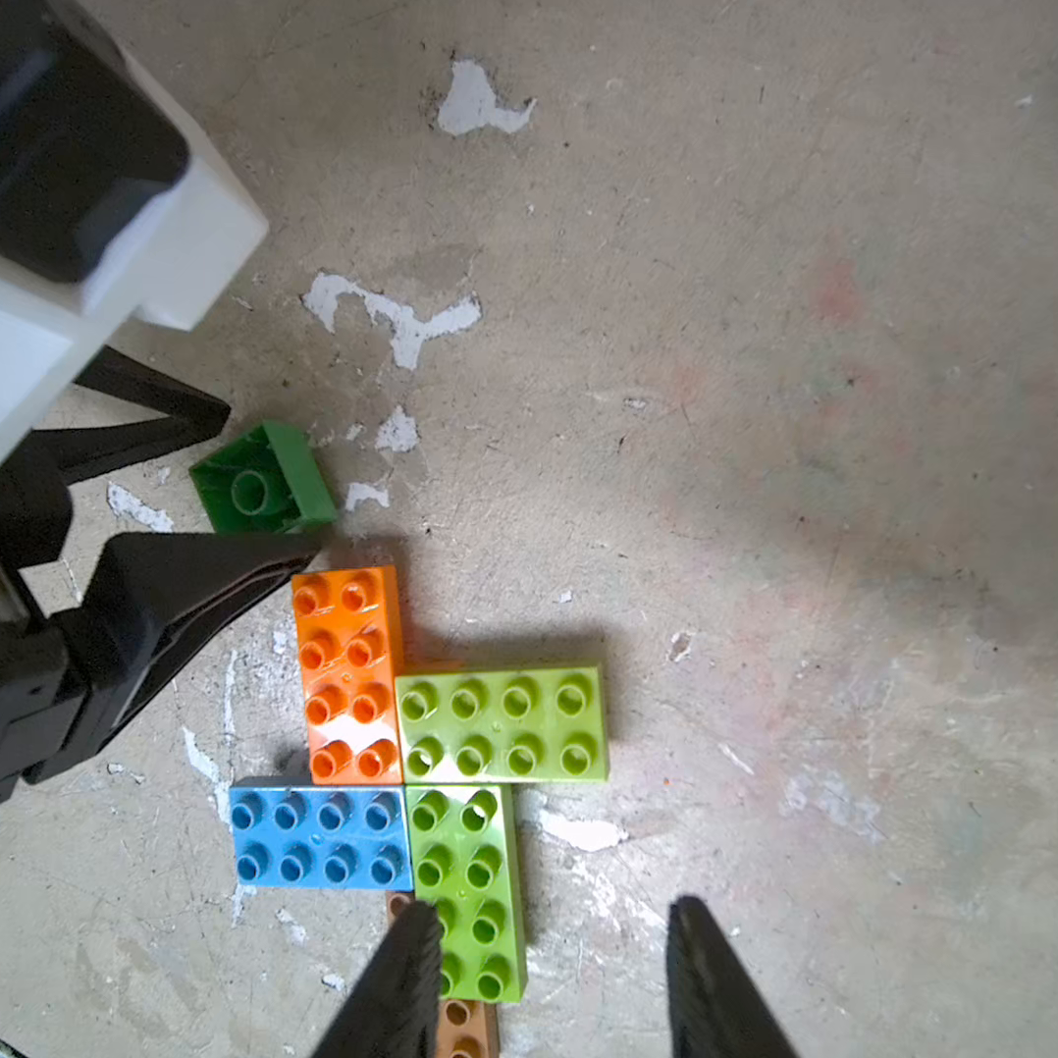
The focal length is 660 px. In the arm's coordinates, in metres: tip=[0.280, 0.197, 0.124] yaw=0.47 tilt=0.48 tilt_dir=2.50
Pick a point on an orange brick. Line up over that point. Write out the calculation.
Orange brick: at (348, 677)
Spot straight below the gripper: (632, 721)
Gap right in the image ~ -0.087 m
Gap up in the image ~ 0.012 m
Image right, in the arm's axes = (cos(yaw), sin(yaw)) = (cos(0.47), sin(0.47)) = (0.892, 0.453)
Image up, in the arm's axes = (-sin(yaw), cos(yaw)) = (-0.453, 0.892)
Move = gap right * image right + gap up * image up = -0.087 * (0.892, 0.453) + 0.012 * (-0.453, 0.892) = (-0.083, -0.029) m
Goal = tip + move = (0.280, 0.197) + (-0.083, -0.029) = (0.197, 0.168) m
Distance to move = sqrt((-0.083)**2 + (-0.029)**2) = 0.088 m
Lined up before the move (within 0.02 m)? 0.088 >= 0.02, so no
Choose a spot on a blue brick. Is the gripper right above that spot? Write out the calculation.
Blue brick: at (320, 834)
Spot straight below the gripper: (632, 721)
Gap right in the image ~ -0.099 m
Gap up in the image ~ -0.037 m
Image right, in the arm's axes = (cos(yaw), sin(yaw)) = (cos(0.47), sin(0.47)) = (0.892, 0.453)
Image up, in the arm's axes = (-sin(yaw), cos(yaw)) = (-0.453, 0.892)
Move = gap right * image right + gap up * image up = -0.099 * (0.892, 0.453) + (-0.037) * (-0.453, 0.892) = (-0.072, -0.078) m
Goal = tip + move = (0.280, 0.197) + (-0.072, -0.078) = (0.208, 0.119) m
Distance to move = sqrt((-0.072)**2 + (-0.078)**2) = 0.106 m
Lined up (within 0.02 m)? 0.106 >= 0.02, so no
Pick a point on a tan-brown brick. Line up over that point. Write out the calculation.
Tan-brown brick: at (469, 1042)
Spot straight below the gripper: (632, 721)
Gap right in the image ~ -0.051 m
Gap up in the image ~ -0.100 m
Image right, in the arm's axes = (cos(yaw), sin(yaw)) = (cos(0.47), sin(0.47)) = (0.892, 0.453)
Image up, in the arm's axes = (-sin(yaw), cos(yaw)) = (-0.453, 0.892)
Move = gap right * image right + gap up * image up = -0.051 * (0.892, 0.453) + (-0.100) * (-0.453, 0.892) = (0.000, -0.112) m
Goal = tip + move = (0.280, 0.197) + (0.000, -0.112) = (0.280, 0.085) m
Distance to move = sqrt(0.000**2 + (-0.112)**2) = 0.112 m
Lined up before the move (within 0.02 m)? 0.112 >= 0.02, so no
